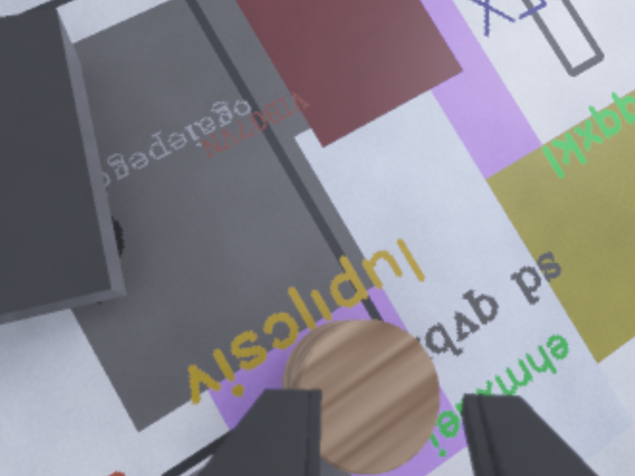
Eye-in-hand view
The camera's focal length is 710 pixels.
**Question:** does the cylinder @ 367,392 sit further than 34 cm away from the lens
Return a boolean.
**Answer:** false

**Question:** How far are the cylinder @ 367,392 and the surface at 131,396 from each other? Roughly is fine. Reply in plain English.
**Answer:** The distance is about 6 cm.

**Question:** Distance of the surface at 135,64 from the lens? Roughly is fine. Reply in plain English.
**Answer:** It's 18 cm away.

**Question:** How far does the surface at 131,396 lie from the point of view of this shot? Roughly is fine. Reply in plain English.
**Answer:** Estimated at 17 cm.

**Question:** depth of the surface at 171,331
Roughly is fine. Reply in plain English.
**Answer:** It's about 17 cm away.

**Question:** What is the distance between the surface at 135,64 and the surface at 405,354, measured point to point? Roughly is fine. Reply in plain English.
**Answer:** Straight line: 10 cm.

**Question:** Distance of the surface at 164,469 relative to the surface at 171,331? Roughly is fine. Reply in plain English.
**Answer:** They're about 3 cm apart.

